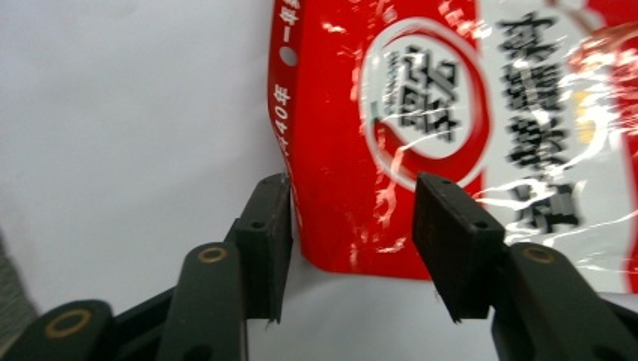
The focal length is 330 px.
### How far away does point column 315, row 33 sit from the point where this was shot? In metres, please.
0.142

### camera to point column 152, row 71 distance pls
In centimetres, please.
14.3

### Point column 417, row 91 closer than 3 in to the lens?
No.

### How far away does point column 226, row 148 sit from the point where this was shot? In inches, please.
5.4

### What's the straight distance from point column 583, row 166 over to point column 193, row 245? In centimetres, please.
16.7

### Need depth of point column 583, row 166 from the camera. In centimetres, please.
14.2

